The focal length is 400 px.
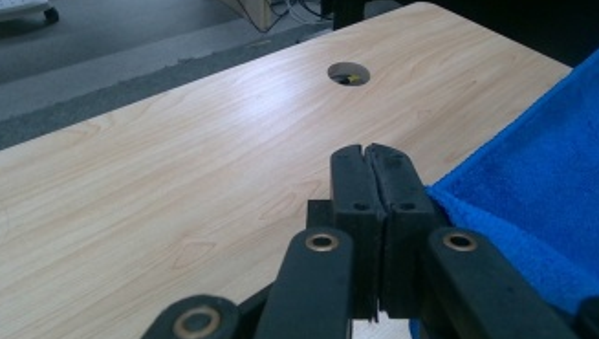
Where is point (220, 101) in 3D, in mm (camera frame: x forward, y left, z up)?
(402, 78, 68)

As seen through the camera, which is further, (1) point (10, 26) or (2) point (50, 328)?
(1) point (10, 26)

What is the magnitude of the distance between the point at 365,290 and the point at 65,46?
176.2 cm

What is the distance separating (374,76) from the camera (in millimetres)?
448

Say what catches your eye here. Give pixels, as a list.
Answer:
- cloth [596,184]

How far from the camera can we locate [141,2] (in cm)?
180.8

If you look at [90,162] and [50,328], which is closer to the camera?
[50,328]

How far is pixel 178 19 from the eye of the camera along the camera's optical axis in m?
1.72

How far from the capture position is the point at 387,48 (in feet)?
1.61

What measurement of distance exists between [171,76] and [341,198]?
4.781 feet

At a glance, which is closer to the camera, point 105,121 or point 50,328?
point 50,328

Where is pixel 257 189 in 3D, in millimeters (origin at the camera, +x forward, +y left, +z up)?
(325, 33, -16)

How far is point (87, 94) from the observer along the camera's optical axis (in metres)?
1.33

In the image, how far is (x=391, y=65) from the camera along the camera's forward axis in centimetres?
46.6

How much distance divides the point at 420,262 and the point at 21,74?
1677 mm

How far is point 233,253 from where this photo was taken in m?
0.28

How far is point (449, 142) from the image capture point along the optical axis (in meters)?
0.37

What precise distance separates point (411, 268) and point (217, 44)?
5.353 feet
